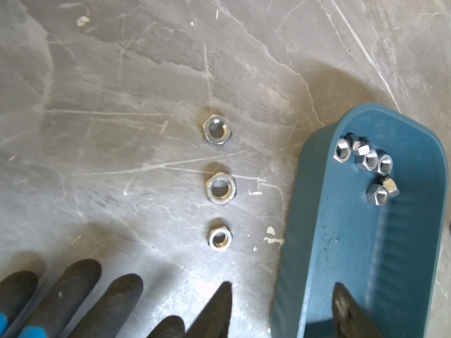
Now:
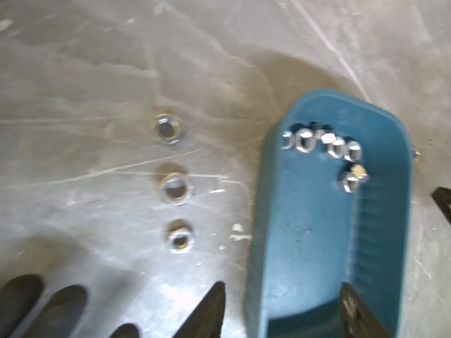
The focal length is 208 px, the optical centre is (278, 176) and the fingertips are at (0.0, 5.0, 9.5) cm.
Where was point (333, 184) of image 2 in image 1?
[362, 195]
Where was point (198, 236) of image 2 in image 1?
[235, 236]
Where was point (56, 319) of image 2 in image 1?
[119, 306]
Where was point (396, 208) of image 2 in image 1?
[426, 226]
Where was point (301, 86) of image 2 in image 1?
[340, 96]
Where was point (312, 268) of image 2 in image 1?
[337, 277]
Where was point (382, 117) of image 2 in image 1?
[424, 135]
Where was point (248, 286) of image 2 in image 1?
[277, 290]
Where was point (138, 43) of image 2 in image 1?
[196, 45]
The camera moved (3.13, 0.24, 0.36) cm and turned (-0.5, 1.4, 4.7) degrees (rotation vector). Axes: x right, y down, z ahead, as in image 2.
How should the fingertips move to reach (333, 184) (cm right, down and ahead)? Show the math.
In image 1: (362, 195)
Lens distortion: small
Corrected for the turn = (362, 195) rotated by (0.5, -1.4, -4.7) degrees = (357, 186)
Disparity in x = 357 − 333 = 24 px
Pixels from centre = 357 − 278 = 79 px
Depth = (focal length × move right − pixels from centre × move ahead) / disparity = (208 × 3.13 − 79 × 0.36) / 24 = (651.04 − 28.44) / 24 = 622.6 / 24 = 25.9 cm
Right of the camera = (x − centre x) × depth / focal length = (333 − 278) × 25.9 / 208 = 6.8 cm
Down from the camera = (y − centre y) × depth / focal length = (184 − 176) × 25.9 / 208 = 1.0 cm
Offset = (right, down, depth) − fingertips = (6.8, 1.0, 25.9) − (0.0, 5.0, 9.5) = (6.8, -4.0, 16.4) cm
Is that point where the fingertips would close? no
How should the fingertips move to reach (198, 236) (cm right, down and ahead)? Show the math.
In image 1: (235, 236)
Lens distortion: small
Corrected for the turn = (235, 236) rotated by (0.5, -1.4, -4.7) degrees = (235, 238)
Disparity in x = 235 − 198 = 37 px
Pixels from centre = 235 − 278 = -43 px
Depth = (focal length × move right − pixels from centre × move ahead) / disparity = (208 × 3.13 − (-43) × 0.36) / 37 = (651.04 − (-15.48)) / 37 = 666.52 / 37 = 18.0 cm
Right of the camera ≈ -7.0 cm
Down from the camera ≈ 4.9 cm
Offset = (right, down, depth) − fingertips = (-7.0, 4.9, 18.0) − (0.0, 5.0, 9.5) = (-7.0, -0.1, 8.5) cm
Is that point where the fingertips would close? no
